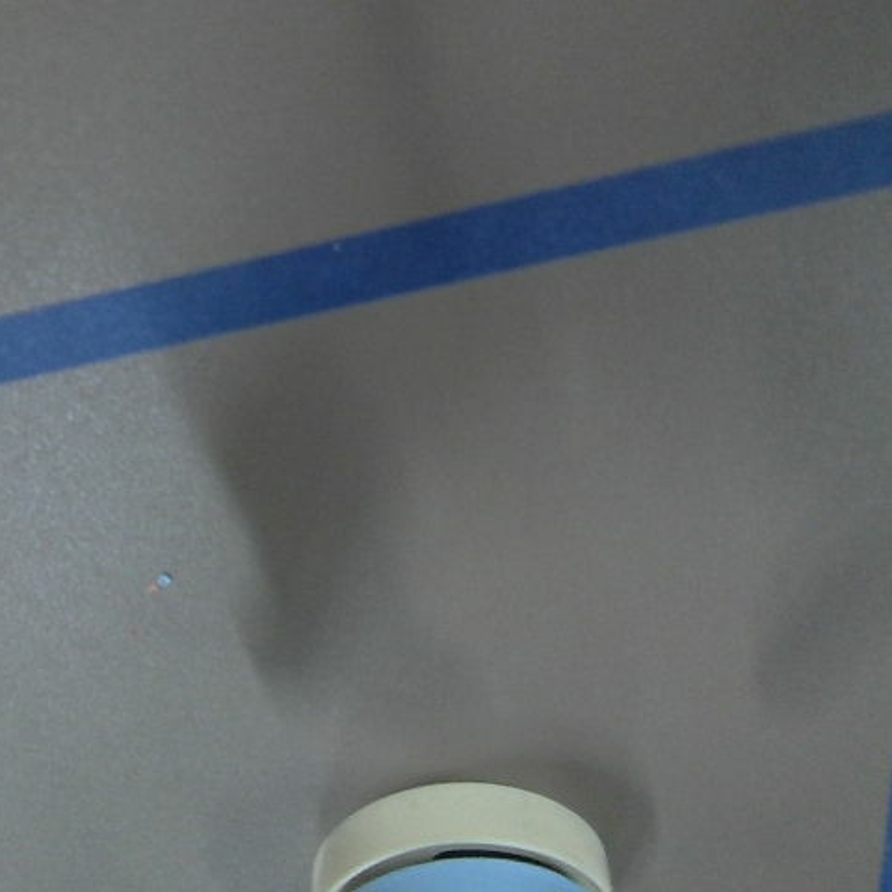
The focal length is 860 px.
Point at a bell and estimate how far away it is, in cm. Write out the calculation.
Location: (465, 840)
Edges: (327, 837), (597, 837)
Size in the image = 597 − 327 = 270 px
Actual size ≈ 5.9 cm
Distance from the camera = focal length × actual size / size in the image = 860 × 5.9 / 270 = 18.8 cm
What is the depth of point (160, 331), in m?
0.134
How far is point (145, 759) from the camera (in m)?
0.182
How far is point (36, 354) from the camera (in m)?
0.137
